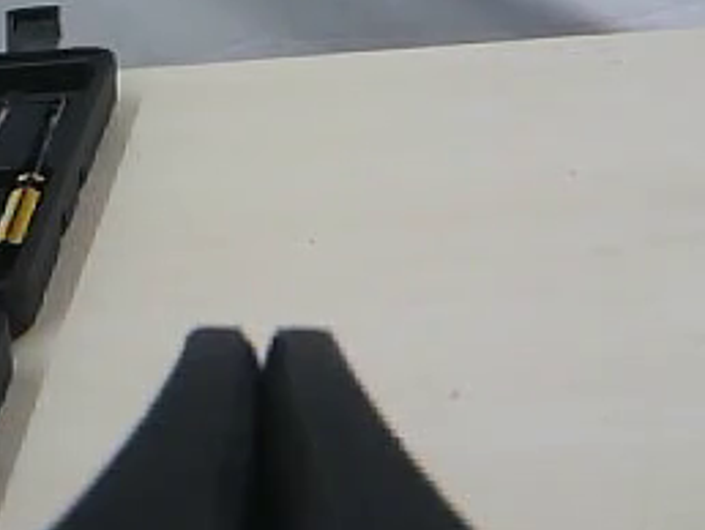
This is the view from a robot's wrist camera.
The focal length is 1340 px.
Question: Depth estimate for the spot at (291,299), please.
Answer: Roughly 487 mm.

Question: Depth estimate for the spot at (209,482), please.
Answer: Roughly 89 mm.

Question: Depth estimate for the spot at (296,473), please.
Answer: Roughly 93 mm.

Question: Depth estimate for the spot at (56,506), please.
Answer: Roughly 408 mm.

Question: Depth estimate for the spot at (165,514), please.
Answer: Roughly 85 mm.

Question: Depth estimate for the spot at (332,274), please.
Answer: Roughly 498 mm.

